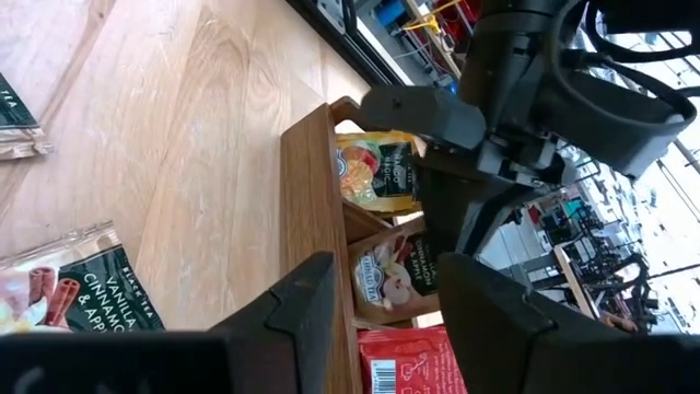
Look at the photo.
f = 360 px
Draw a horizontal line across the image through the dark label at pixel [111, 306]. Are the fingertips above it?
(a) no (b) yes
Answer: b
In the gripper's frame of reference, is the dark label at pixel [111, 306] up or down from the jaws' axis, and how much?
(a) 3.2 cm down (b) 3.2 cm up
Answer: a
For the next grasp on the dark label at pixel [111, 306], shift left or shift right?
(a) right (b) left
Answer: b
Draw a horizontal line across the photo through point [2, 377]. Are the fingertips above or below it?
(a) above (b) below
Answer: a
